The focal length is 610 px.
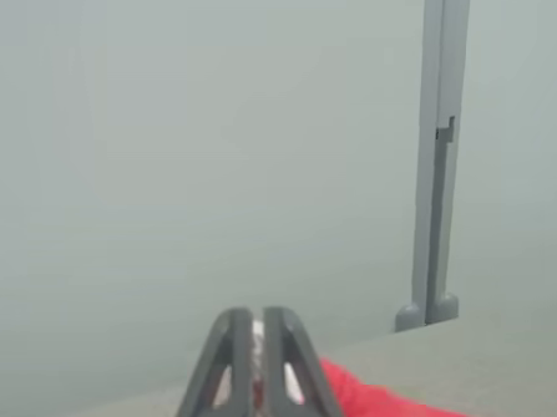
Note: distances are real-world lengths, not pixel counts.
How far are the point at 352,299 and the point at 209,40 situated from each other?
15.16 inches

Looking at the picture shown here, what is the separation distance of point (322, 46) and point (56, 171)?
33.1 cm

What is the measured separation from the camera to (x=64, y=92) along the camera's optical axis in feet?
2.080

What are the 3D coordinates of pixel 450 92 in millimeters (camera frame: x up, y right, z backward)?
(148, 220, -819)

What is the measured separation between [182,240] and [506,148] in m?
0.476

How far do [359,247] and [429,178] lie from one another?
13.3cm

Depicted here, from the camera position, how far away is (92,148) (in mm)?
658

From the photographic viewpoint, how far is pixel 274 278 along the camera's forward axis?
2.566 feet

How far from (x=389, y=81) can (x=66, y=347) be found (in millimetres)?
505

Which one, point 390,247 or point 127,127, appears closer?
point 127,127

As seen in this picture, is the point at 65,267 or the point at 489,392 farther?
the point at 65,267

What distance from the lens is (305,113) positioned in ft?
2.450

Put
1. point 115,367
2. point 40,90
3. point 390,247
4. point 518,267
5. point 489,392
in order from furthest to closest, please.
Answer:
point 518,267
point 390,247
point 115,367
point 40,90
point 489,392

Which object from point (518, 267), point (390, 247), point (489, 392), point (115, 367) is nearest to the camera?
point (489, 392)

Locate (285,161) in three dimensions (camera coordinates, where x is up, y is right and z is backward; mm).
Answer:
(56, 7, -751)

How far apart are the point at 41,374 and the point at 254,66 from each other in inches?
16.95

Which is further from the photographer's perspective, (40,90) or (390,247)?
(390,247)

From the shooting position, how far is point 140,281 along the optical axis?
0.712 metres

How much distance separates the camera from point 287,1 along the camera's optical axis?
0.706 m

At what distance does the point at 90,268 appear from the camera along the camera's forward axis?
685mm

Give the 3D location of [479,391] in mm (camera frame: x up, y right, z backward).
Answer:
(-127, 139, -417)

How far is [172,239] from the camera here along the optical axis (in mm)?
716

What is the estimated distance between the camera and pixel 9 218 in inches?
25.18
